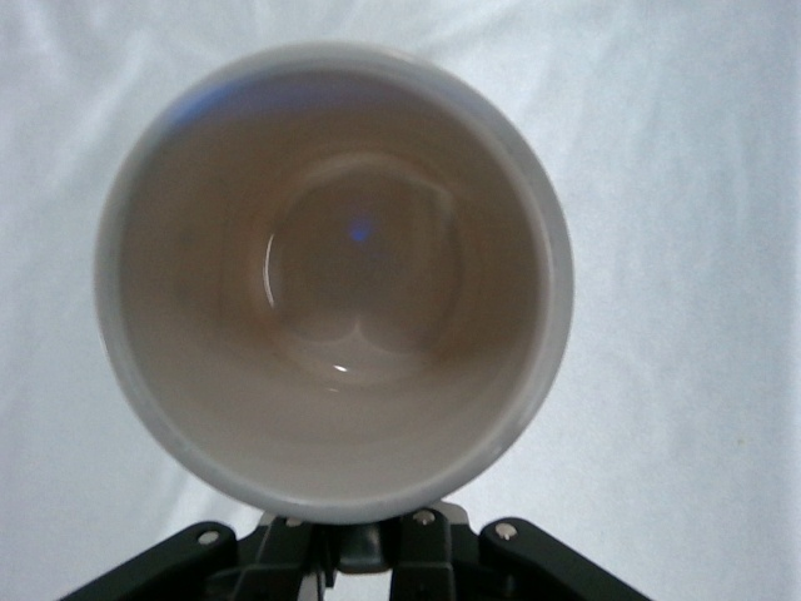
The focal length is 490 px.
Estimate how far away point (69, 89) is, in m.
0.261
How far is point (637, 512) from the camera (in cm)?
25.1
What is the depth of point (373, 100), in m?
0.128
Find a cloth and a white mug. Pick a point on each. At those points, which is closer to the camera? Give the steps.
Cloth: pixel (655, 462), depth ≈ 25.1 cm
White mug: pixel (334, 268), depth ≈ 17.8 cm
Depths: 17.8 < 25.1
Answer: white mug
